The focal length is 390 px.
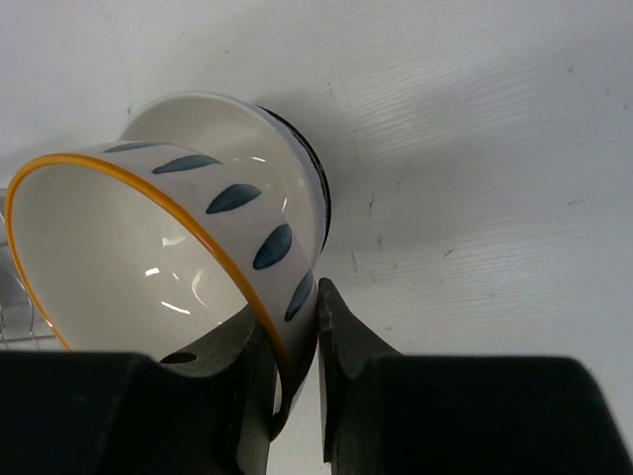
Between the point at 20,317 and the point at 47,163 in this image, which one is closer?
the point at 47,163

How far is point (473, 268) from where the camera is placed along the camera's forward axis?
0.833 ft

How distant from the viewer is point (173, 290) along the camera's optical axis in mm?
170

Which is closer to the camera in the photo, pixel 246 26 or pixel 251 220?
pixel 251 220

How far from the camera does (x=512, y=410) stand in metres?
0.03

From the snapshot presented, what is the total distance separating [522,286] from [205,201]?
224mm

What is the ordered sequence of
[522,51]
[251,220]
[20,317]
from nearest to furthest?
1. [251,220]
2. [522,51]
3. [20,317]

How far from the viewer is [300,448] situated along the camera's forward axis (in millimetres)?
343

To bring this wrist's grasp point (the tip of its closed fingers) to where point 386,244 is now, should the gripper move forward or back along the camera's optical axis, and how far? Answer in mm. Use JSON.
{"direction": "forward", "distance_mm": 116}

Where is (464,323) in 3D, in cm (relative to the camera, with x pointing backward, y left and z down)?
(-26.6, -10.2, 5.5)

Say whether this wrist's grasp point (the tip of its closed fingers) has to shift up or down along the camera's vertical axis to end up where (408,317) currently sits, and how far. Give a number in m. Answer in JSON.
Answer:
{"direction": "down", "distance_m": 0.036}

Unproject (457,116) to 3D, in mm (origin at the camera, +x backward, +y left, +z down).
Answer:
(-230, -84, -76)

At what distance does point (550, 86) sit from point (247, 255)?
0.681ft

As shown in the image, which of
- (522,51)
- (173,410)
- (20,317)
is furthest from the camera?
(20,317)

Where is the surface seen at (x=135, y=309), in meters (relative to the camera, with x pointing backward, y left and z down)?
(-0.167, 0.079, 0.029)

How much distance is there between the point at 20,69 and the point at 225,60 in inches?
7.22

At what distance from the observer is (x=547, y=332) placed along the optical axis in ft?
0.83

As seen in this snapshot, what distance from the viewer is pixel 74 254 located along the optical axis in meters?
0.15

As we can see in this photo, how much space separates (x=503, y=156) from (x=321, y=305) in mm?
175

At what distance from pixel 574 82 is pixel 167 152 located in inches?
8.58

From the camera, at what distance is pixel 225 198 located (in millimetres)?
103

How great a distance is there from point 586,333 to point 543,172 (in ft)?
0.36

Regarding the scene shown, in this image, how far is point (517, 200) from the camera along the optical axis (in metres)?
0.23

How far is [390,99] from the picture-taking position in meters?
0.24

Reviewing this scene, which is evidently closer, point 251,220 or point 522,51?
point 251,220

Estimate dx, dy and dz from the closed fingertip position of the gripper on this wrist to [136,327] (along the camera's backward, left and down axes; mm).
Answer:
(-18, 72, 20)

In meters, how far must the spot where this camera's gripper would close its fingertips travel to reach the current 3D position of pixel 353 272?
0.13
